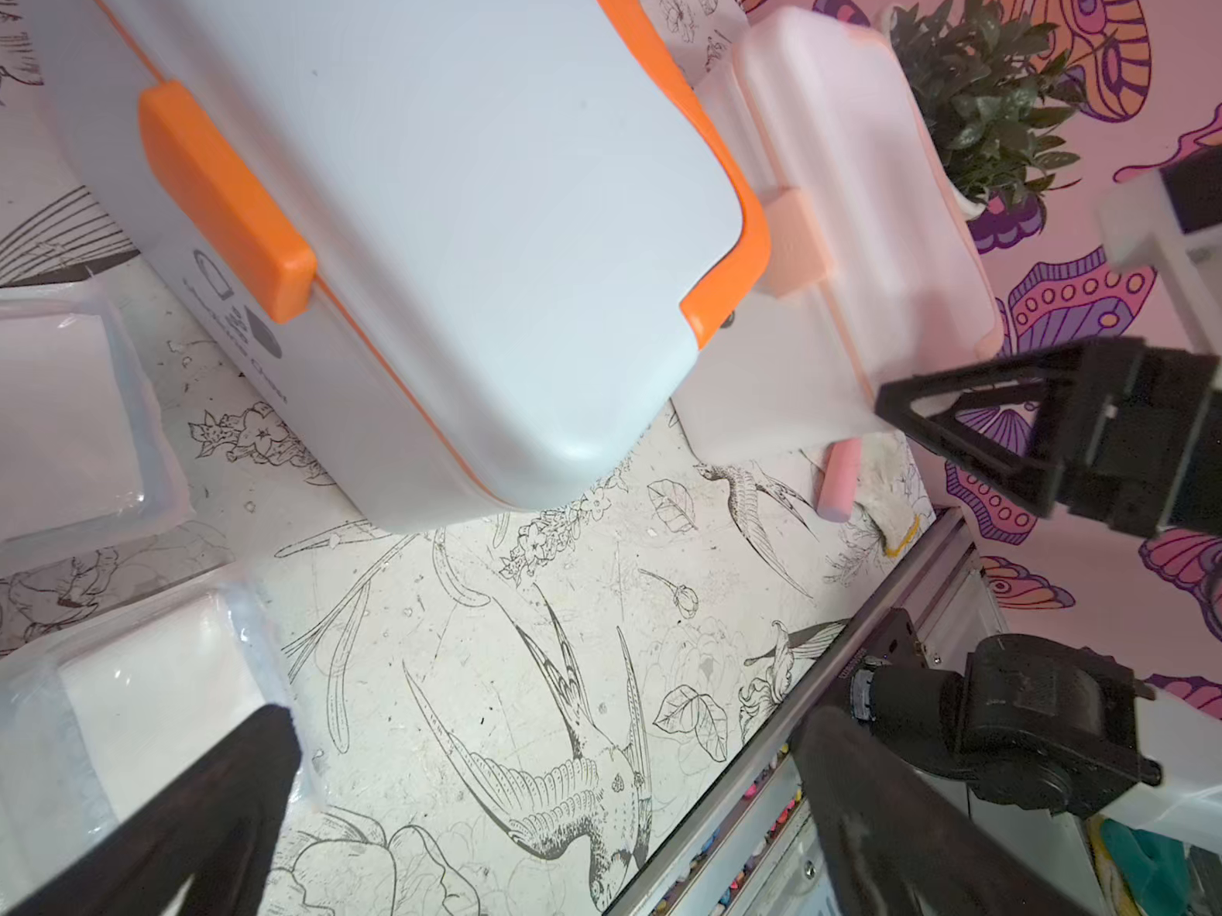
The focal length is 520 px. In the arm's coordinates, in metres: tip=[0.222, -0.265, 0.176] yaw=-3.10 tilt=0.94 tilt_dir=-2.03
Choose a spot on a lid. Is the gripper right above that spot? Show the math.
Lid: pixel (487, 152)
Spot straight below the gripper: (344, 672)
Error right in the image ~ -0.015 m (measured in the arm's xy plane; from this camera angle, the point appears right of the landing spot)
Error up in the image ~ 0.126 m
Image right, in the arm's axes = (cos(yaw), sin(yaw)) = (cos(-3.10), sin(-3.10)) = (-0.999, -0.042)
Image up, in the arm's axes = (-sin(yaw), cos(yaw)) = (0.042, -0.999)
Move = error right * image right + error up * image up = -0.015 * (-0.999, -0.042) + 0.126 * (0.042, -0.999) = (0.020, -0.125) m
New position = tip + move = (0.222, -0.265) + (0.020, -0.125) = (0.242, -0.390) m
Length of the move = sqrt(0.020**2 + (-0.125)**2) = 0.127 m
Lined up (within 0.02 m)? 0.127 >= 0.02, so no
